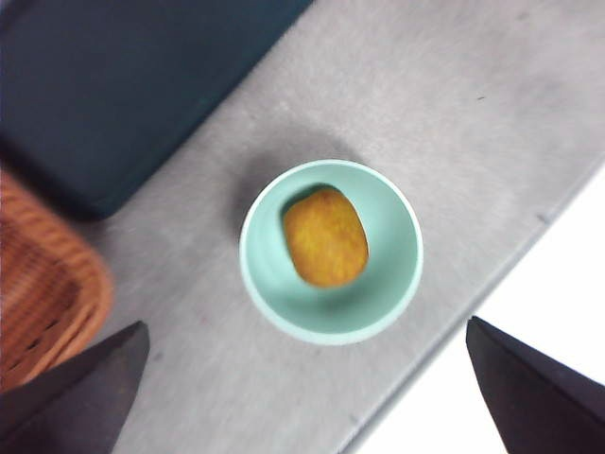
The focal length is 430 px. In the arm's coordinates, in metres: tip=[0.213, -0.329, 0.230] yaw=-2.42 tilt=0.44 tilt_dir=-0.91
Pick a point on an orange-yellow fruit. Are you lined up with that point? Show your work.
Orange-yellow fruit: at (322, 224)
Going straight down, the gripper lands at: (304, 288)
Offset right in the picture ~ 0.012 m
Offset up in the picture ~ 0.045 m
Picture right, in the arm's axes = (cos(yaw), sin(yaw)) = (cos(-2.42), sin(-2.42)) = (-0.751, -0.661)
Picture up, in the arm's axes = (-sin(yaw), cos(yaw)) = (0.661, -0.751)
Move = offset right * picture right + offset up * picture up = 0.012 * (-0.751, -0.661) + 0.045 * (0.661, -0.751) = (0.021, -0.042) m
Target = tip + move = (0.213, -0.329) + (0.021, -0.042) = (0.234, -0.371) m
Length of the move = sqrt(0.021**2 + (-0.042)**2) = 0.047 m
Lined up (within 0.02 m)? 0.047 >= 0.02, so no
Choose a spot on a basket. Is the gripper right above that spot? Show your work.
Basket: at (55, 281)
Going straight down, the gripper lands at: (304, 288)
Offset right in the picture ~ -0.182 m
Offset up in the picture ~ 0.008 m
Picture right, in the arm's axes = (cos(yaw), sin(yaw)) = (cos(-2.42), sin(-2.42)) = (-0.751, -0.661)
Picture up, in the arm's axes = (-sin(yaw), cos(yaw)) = (0.661, -0.751)
Move = offset right * picture right + offset up * picture up = -0.182 * (-0.751, -0.661) + 0.008 * (0.661, -0.751) = (0.142, 0.114) m
Target = tip + move = (0.213, -0.329) + (0.142, 0.114) = (0.355, -0.215) m
Length of the move = sqrt(0.142**2 + 0.114**2) = 0.182 m
Lined up (within 0.02 m)? 0.182 >= 0.02, so no
